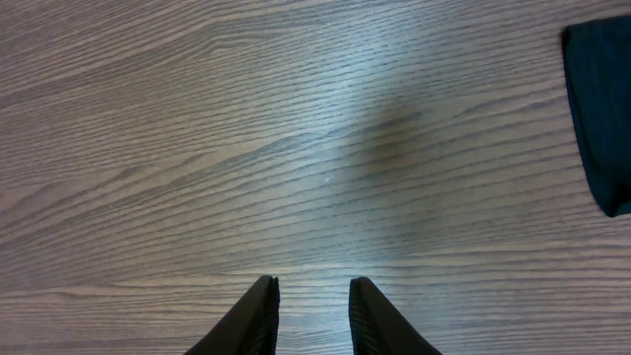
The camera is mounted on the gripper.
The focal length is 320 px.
Lining up with the dark garment located at (601, 108) — what's the left/right and up/down move for the gripper?
=> 199 mm to the right, then 22 mm up
Going 70 mm along the direction the fingers point: short of the dark garment located at (601, 108) still? Write 1 for yes and 0 for no.
=> 1
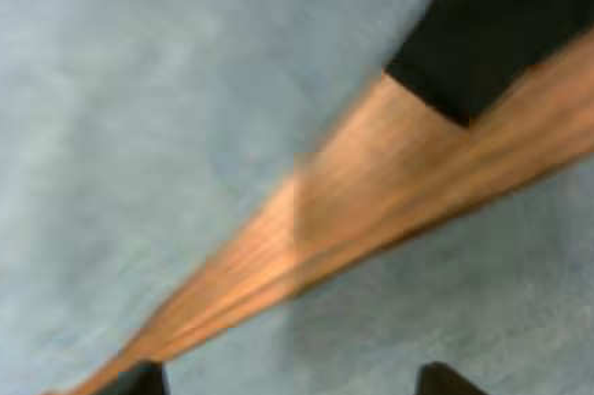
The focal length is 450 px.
Lining up with the dark cloth located at (500, 32) — what's the left/right and up/down move for the gripper?
=> 67 mm to the right, then 68 mm up
Going 60 mm along the direction the fingers point: short of the dark cloth located at (500, 32) still? Write 1 for yes and 0 for no.
=> 1
